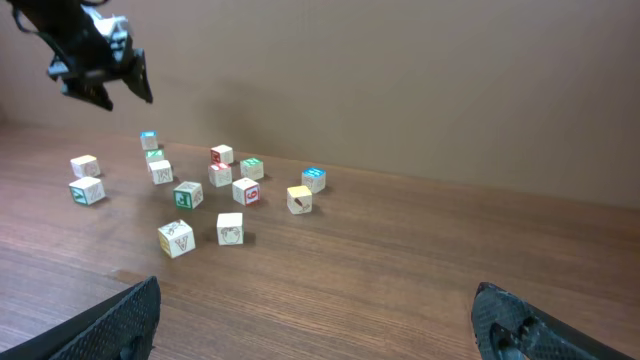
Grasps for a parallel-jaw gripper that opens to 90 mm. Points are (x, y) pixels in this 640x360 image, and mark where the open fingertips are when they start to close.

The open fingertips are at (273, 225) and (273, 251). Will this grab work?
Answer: No

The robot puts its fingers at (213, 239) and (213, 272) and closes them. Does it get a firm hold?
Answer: No

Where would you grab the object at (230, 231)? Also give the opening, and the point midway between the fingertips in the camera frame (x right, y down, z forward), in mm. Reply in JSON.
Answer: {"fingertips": [[210, 234], [252, 234]], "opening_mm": 52, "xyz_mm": [-110, 72, 417]}

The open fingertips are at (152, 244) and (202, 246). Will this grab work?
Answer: Yes

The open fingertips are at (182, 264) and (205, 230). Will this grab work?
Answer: No

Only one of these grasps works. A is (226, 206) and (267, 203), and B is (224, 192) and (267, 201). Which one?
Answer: B

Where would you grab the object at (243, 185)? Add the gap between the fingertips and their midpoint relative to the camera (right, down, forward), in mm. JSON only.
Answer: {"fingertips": [[226, 197], [266, 194]], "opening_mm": 61, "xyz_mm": [-110, 27, 509]}

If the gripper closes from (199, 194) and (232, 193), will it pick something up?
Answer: No

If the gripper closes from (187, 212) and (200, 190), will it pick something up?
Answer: Yes

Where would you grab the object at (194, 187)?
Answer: [[167, 203], [209, 196]]

